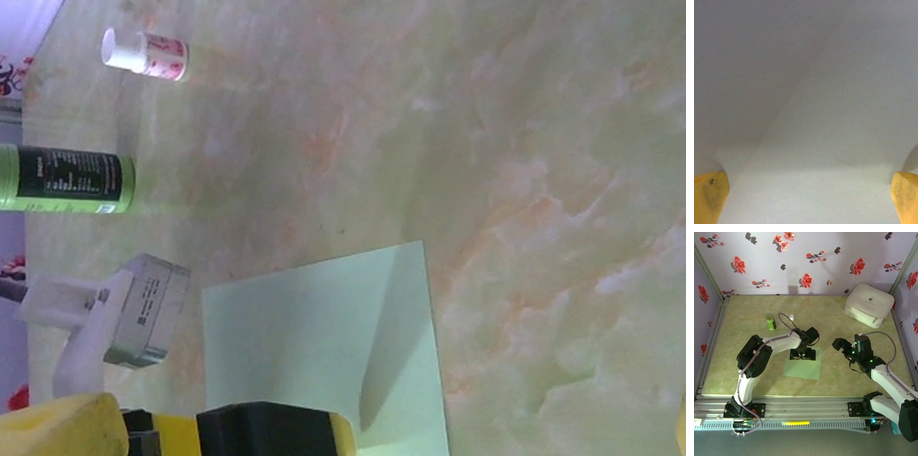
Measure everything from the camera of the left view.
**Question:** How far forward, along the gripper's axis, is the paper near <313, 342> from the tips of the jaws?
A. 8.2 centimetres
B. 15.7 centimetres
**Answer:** B.

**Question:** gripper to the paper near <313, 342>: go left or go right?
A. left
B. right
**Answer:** A.

